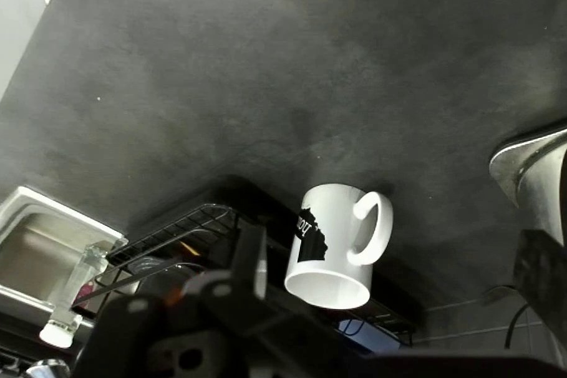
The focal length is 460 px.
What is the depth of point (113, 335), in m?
0.095
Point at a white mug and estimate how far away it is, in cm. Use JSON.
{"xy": [339, 231], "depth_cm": 45.7}
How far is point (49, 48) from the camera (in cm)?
40.2
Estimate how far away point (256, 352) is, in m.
0.092
